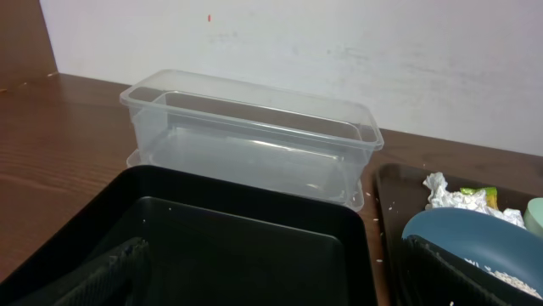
1. What advance is still needed to bring the fingertips level with the blue plate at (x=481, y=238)? Roughly is fine.
approximately 17 centimetres
2. Estimate how far the black tray at (x=253, y=246) sits to the left or right of the gripper tips. Roughly is fine.
left by 2 centimetres
3. What forward advance puts the fingertips level with the black tray at (x=253, y=246)? Roughly is fine.
approximately 15 centimetres
